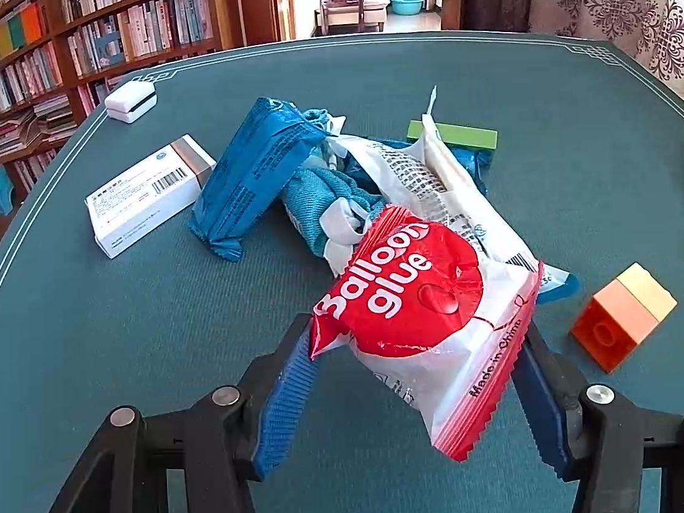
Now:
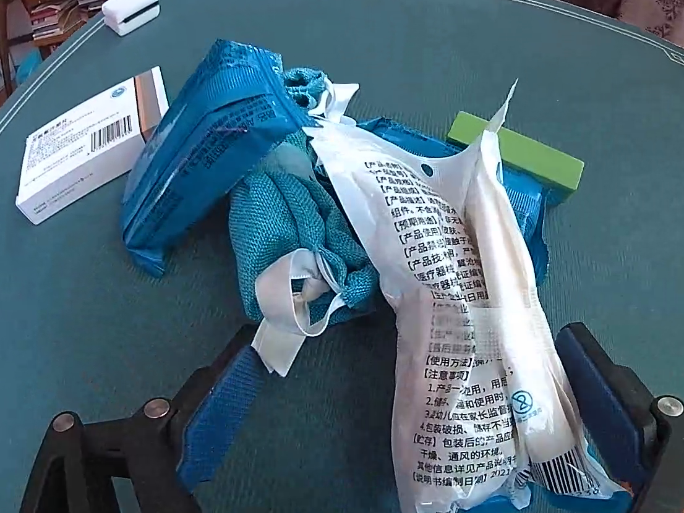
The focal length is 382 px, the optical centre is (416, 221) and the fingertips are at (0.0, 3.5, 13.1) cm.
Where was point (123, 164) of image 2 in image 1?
[186, 200]
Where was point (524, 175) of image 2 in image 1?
[460, 148]
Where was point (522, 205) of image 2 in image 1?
[464, 164]
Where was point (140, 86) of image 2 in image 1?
[178, 148]
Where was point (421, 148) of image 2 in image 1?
[392, 145]
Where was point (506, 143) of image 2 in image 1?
[446, 132]
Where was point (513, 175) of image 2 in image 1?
[453, 149]
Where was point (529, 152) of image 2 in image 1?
[459, 133]
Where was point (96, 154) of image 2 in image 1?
[161, 196]
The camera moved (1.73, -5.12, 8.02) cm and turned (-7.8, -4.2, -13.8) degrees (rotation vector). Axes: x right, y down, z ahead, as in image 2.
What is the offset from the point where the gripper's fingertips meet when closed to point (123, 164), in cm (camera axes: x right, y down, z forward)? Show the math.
Same point in image 1: (186, 200)
Lens distortion: too large to triangulate
Depth ~ 15.1 cm
Right of the camera ~ -14.9 cm
Down from the camera ~ -2.9 cm
Offset = (right, down, depth) - fingertips = (-14.9, -2.9, 15.1) - (0.0, 3.5, 13.1) = (-14.9, -6.4, 2.0) cm
Would the fingertips close on that exact spot? no
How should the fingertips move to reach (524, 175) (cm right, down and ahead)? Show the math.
Same point in image 1: (460, 148)
Lens distortion: small
Corrected for the turn = (460, 148) rotated by (7.8, 4.2, 13.8) degrees = (514, 108)
Shift in y = 108 - 175 = -67 px
Pixels from centre = 108 - 221 = -113 px
Depth = (focal length * move down - pixels from centre * move ahead) / shift = (382 * (-5.12) - (-113) * 8.02) / (-67) = (-1955.84 - (-906.26)) / (-67) = -1049.58 / (-67) = 15.7 cm
Right of the camera ~ 4.6 cm
Down from the camera ~ -2.0 cm
Offset = (right, down, depth) - fingertips = (4.6, -2.0, 15.7) - (0.0, 3.5, 13.1) = (4.6, -5.5, 2.6) cm
Would the fingertips close on that exact spot? no
